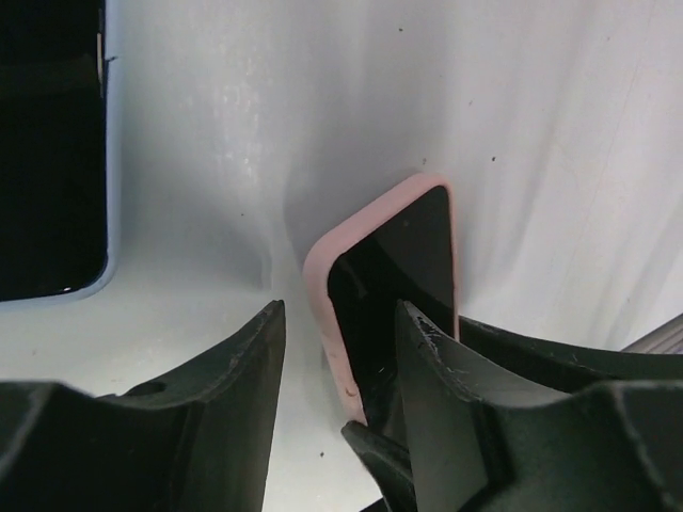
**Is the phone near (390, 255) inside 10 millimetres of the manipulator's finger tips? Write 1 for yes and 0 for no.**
0

